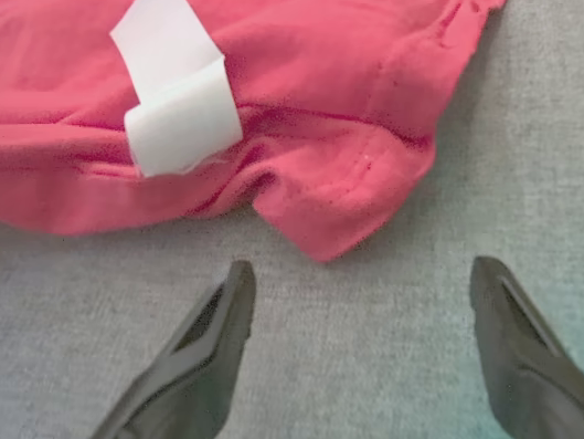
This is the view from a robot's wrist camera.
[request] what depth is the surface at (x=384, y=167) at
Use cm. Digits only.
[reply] 12.2
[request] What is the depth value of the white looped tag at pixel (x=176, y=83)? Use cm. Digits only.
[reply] 13.4
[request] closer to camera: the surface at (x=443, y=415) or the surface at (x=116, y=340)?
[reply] surface at (x=443, y=415)
